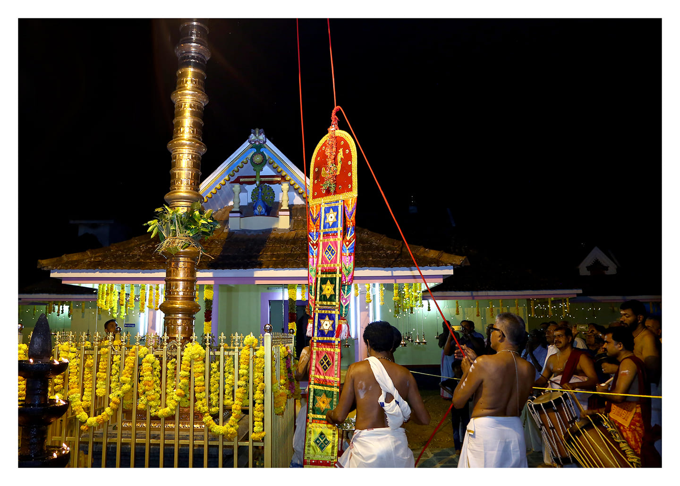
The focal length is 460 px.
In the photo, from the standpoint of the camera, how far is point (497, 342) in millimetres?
3934

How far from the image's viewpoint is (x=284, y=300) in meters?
13.0

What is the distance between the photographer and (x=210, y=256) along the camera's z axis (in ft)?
30.9

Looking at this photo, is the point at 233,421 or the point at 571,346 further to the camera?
the point at 571,346

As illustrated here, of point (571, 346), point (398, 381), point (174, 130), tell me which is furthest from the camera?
point (174, 130)

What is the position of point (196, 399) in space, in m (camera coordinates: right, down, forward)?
(-1.63, 1.78, 5.21)

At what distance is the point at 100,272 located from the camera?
1023 cm

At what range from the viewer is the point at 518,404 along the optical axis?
152 inches

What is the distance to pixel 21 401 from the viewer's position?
4.68 meters

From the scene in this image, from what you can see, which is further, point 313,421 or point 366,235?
point 366,235

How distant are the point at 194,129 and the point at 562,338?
6.22 m

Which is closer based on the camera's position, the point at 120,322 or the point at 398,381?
the point at 398,381

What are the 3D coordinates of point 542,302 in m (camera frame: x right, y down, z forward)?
(6.96, 2.06, 15.77)

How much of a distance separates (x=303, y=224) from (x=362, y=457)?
8.55 m

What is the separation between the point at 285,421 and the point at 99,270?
6533 mm

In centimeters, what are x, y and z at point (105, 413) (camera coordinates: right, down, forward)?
(-266, 193, 521)

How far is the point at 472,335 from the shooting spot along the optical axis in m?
7.48

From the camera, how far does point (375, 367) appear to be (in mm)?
3816

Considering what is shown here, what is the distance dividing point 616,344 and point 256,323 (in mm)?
9486

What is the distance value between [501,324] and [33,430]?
3.92m

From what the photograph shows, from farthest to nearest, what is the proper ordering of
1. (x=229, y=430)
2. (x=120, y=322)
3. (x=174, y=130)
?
(x=120, y=322)
(x=174, y=130)
(x=229, y=430)

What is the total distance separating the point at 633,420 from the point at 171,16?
6.60 metres

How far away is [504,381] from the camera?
3.76 m
